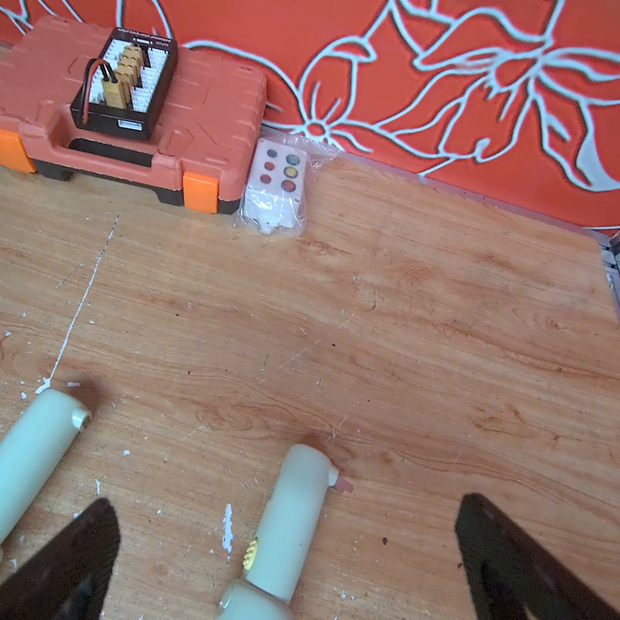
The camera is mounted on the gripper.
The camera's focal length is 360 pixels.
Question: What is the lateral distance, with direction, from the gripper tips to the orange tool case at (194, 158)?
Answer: 9.5 cm to the left

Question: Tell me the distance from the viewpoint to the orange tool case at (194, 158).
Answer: Around 34.9 cm

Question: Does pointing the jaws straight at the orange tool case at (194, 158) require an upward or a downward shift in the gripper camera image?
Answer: Up

